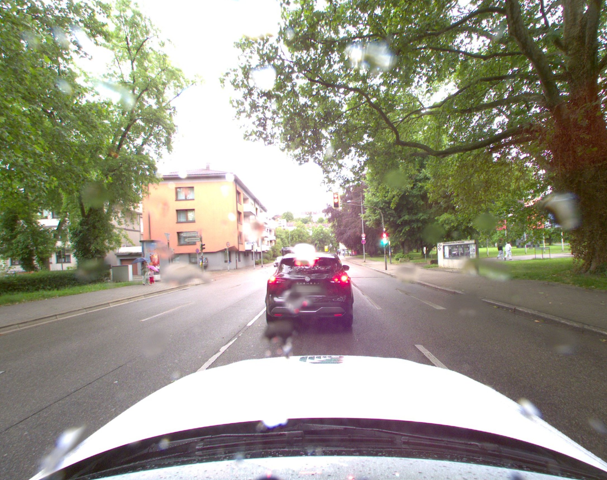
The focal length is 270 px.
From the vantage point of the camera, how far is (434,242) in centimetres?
3200

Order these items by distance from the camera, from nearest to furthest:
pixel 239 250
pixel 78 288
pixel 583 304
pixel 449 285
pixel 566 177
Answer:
pixel 583 304 < pixel 566 177 < pixel 449 285 < pixel 78 288 < pixel 239 250

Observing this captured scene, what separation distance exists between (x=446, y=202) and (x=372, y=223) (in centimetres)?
802

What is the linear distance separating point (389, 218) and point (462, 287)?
25.6 metres

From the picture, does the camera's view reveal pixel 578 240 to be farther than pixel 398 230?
No

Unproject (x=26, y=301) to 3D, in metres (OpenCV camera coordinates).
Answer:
(-10.72, 2.39, 11.01)

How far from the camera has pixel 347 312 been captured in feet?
17.1

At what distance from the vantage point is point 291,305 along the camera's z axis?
5175 mm

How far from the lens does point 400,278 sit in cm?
1611

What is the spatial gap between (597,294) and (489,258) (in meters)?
22.5

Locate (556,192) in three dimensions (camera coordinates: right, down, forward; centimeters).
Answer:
(818, -150, 841)

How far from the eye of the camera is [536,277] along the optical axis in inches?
382

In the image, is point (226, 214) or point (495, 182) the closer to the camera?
point (495, 182)

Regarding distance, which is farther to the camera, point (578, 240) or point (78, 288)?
point (78, 288)

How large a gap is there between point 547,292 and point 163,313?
11.5m

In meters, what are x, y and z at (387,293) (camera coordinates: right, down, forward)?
(3.30, 2.04, 10.31)

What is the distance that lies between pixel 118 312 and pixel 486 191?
19231 millimetres

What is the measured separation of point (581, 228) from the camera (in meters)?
9.23

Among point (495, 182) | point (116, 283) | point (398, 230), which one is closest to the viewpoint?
point (495, 182)

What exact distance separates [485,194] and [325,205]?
5201cm

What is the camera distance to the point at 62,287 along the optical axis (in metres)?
16.0

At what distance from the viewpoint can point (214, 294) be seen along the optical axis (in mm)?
12170

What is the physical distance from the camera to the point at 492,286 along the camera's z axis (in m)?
9.45
